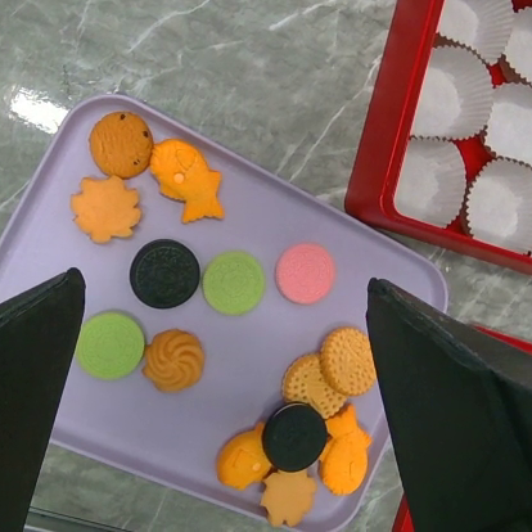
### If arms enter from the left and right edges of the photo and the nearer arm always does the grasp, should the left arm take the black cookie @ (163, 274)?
yes

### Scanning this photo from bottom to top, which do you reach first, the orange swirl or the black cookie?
the orange swirl

